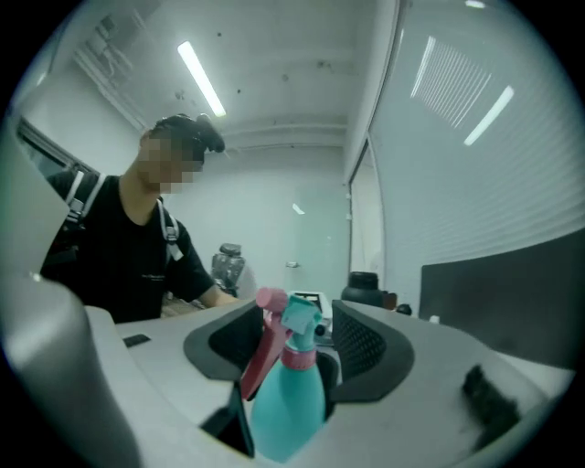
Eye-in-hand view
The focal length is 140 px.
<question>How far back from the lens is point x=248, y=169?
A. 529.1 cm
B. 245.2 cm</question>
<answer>B</answer>
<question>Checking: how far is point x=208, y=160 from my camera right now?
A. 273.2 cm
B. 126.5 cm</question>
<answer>A</answer>
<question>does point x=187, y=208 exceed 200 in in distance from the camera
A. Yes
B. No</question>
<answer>B</answer>
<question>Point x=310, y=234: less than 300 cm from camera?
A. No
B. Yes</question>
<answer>B</answer>
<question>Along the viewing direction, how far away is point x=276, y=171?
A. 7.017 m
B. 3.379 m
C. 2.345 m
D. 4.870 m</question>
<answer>C</answer>
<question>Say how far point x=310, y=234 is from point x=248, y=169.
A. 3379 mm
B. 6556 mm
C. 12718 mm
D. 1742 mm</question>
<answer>D</answer>
